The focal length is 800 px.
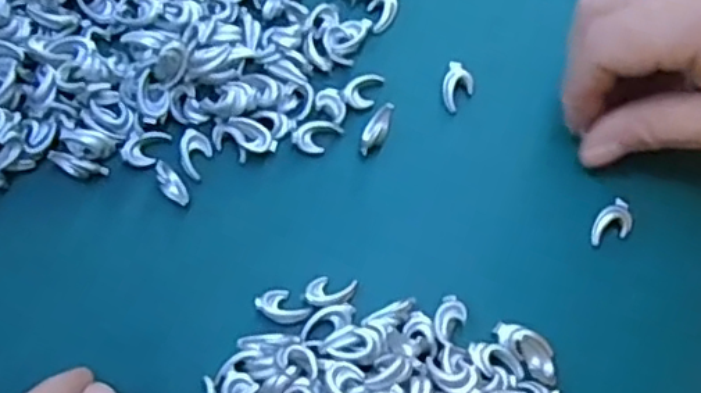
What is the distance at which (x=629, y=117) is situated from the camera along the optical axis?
0.956ft

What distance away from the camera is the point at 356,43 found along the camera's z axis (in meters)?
0.329

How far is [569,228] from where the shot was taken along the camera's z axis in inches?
11.89

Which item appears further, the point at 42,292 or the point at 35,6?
the point at 35,6

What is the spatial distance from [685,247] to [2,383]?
10.00 inches

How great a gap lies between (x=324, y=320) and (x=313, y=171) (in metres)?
0.060

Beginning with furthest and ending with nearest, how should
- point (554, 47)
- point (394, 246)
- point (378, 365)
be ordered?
point (554, 47) > point (394, 246) > point (378, 365)

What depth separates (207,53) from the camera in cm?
31.7

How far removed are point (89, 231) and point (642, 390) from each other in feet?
0.686

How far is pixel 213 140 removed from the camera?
312 mm

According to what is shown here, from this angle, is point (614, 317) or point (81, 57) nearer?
point (614, 317)

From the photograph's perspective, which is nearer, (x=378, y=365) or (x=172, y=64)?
(x=378, y=365)

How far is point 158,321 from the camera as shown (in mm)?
287

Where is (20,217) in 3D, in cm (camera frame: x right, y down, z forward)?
(-12.6, 0.8, 30.2)

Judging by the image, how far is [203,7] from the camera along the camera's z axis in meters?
0.324

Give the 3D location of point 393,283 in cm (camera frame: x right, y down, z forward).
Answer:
(1.6, 3.2, 29.4)

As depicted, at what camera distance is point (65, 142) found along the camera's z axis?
30.5cm

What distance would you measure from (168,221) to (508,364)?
0.445 ft

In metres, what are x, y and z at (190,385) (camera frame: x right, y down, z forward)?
(-0.056, 0.066, 0.276)

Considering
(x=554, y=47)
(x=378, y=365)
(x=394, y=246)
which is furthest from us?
(x=554, y=47)

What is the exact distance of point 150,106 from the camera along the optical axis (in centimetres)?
31.0

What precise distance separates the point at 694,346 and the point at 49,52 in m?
0.268
